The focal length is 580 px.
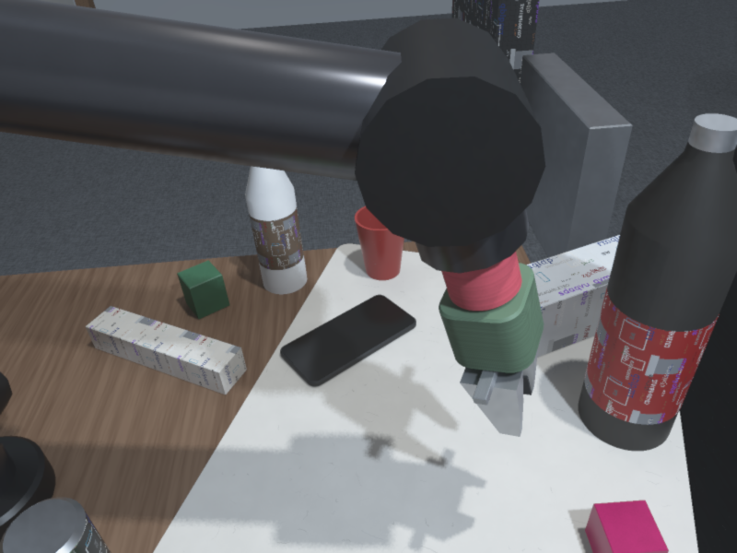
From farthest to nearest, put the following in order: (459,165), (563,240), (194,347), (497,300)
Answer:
(563,240), (194,347), (497,300), (459,165)

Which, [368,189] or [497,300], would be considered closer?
[368,189]

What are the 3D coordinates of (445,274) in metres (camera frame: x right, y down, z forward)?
(0.045, -0.001, 0.345)

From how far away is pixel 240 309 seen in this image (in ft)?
2.49

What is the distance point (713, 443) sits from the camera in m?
0.91

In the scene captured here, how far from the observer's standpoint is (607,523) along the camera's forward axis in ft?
1.51

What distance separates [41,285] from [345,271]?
1.407ft

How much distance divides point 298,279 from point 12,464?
374mm

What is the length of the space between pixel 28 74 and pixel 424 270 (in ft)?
1.94

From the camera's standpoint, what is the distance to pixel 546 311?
621mm

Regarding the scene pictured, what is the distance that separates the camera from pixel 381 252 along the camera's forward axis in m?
0.75

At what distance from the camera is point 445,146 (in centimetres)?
25.6

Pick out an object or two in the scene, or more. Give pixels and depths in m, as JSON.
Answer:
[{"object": "block", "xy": [204, 289], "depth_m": 0.727}, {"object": "phone", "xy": [346, 339], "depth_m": 0.690}, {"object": "bottle", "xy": [664, 291], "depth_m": 0.447}]

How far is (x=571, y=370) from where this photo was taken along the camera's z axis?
644mm

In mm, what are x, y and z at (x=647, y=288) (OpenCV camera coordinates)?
(217, 9, 454)

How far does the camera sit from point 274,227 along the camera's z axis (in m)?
0.71

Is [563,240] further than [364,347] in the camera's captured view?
Yes

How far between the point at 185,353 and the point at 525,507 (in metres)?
0.38
